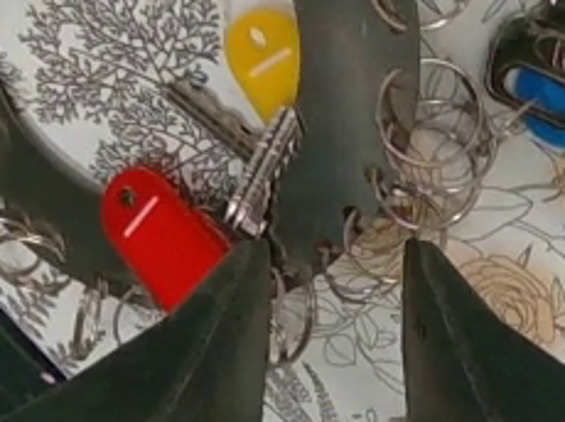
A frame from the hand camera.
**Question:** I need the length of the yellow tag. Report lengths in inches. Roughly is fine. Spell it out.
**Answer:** One inch.

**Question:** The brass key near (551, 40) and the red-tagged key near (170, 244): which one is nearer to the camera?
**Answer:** The brass key.

